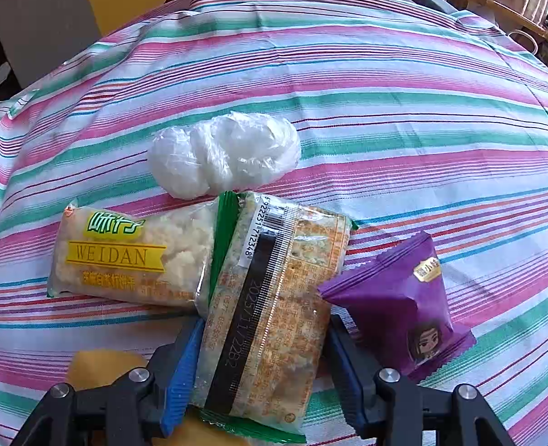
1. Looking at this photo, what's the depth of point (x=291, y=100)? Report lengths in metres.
Approximately 0.188m
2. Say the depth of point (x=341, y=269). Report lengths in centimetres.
Approximately 11.5cm
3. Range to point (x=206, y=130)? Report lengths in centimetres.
Approximately 12.8cm
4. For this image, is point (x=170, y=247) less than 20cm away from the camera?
Yes
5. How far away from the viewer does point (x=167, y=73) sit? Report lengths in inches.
Approximately 8.4in
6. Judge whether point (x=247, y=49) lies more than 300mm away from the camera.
No
